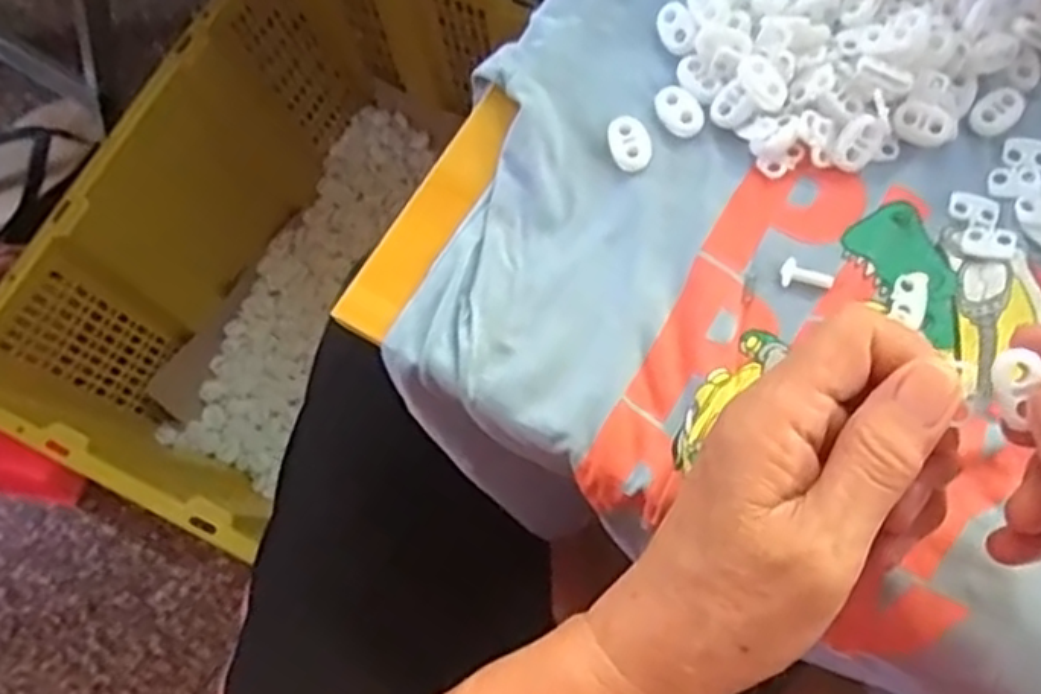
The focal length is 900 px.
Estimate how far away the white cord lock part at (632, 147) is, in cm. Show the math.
Endpoints: (629, 116), (629, 173)
Actual span ≈ 2.2 cm
Apparent span = 173 - 116 = 57 px
Depth = focal length × actual span / apparent span = 900 × 2.2 / 57 = 34.7 cm
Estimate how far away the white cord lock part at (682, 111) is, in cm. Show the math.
Endpoints: (660, 89), (697, 133)
Actual span ≈ 2.3 cm
Apparent span = √((697 - 660)² + (133 - 89)²) = 57 px
Depth = focal length × actual span / apparent span = 900 × 2.3 / 57 = 36.3 cm
